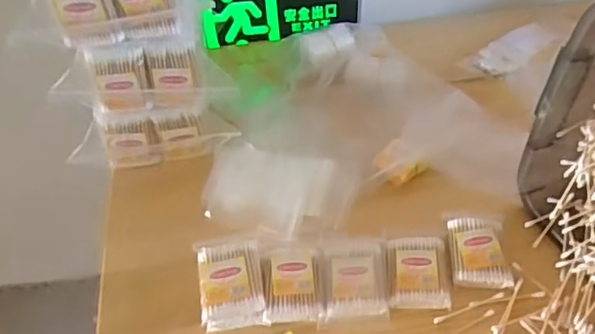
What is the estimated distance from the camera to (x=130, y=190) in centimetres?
64.9

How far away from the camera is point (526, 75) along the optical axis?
0.73 metres

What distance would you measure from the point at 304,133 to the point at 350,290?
0.685 ft

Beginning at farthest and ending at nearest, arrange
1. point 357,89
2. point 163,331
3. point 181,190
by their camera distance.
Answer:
point 357,89
point 181,190
point 163,331

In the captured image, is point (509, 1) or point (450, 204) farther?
point (509, 1)

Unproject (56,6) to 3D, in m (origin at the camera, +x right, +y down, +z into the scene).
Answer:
(-0.224, -0.149, 0.563)

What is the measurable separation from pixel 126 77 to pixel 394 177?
29.7cm

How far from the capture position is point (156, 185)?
0.65m

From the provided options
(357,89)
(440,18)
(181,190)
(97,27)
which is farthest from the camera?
(440,18)

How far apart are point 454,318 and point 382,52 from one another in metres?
0.37

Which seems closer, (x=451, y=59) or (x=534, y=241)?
(x=534, y=241)

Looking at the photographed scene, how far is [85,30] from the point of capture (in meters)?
0.58

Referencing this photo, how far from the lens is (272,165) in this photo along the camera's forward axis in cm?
65.2

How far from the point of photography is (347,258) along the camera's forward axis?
564 millimetres

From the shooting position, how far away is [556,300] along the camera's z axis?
522 mm

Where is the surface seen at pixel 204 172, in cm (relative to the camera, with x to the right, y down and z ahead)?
(-10.3, 0.6, 65.7)

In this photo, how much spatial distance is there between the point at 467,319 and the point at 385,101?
0.925 feet

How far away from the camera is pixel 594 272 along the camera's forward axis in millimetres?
519

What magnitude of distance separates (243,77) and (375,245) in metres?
0.33

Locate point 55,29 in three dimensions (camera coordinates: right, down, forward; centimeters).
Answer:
(-23.4, -13.3, 58.5)

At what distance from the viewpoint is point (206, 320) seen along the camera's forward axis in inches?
20.84

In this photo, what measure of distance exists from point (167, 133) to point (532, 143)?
39.0 cm

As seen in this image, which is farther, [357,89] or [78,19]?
[357,89]
